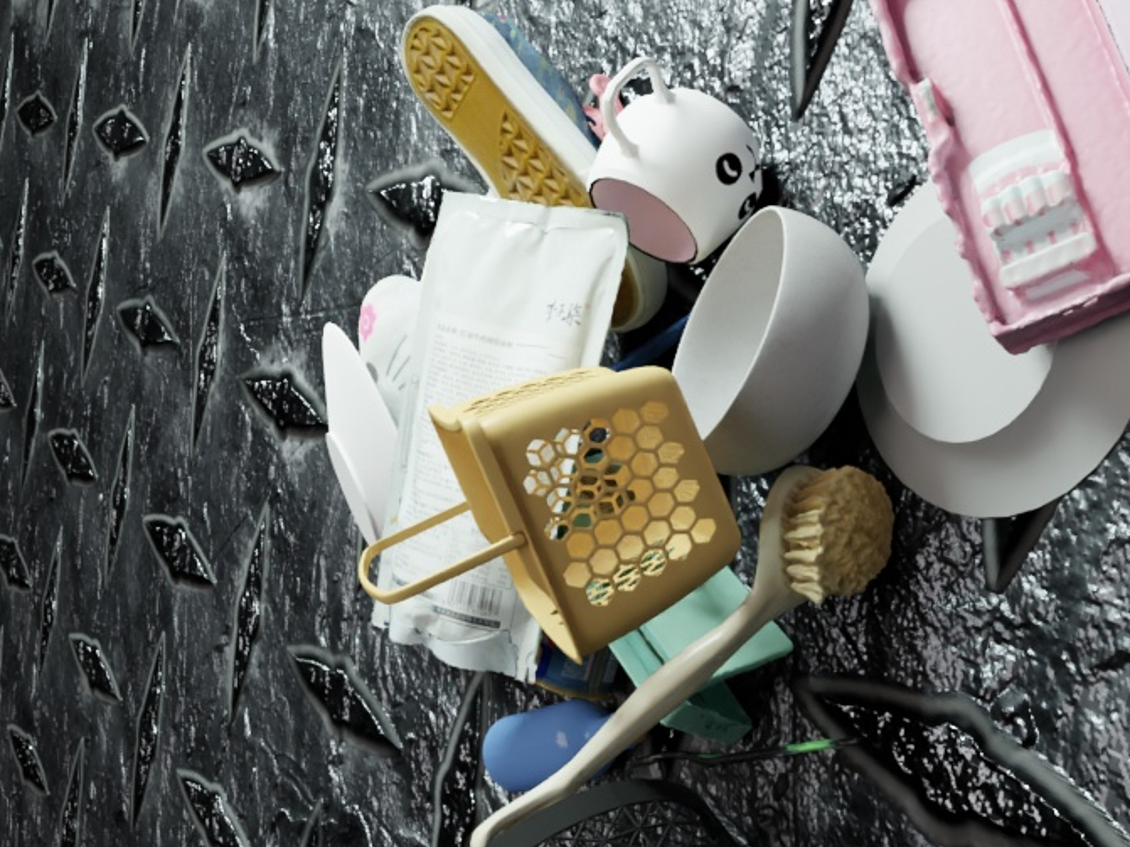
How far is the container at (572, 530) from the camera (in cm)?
75.8
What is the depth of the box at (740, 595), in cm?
86.0
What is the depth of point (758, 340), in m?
0.74
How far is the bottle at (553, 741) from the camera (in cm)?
92.8
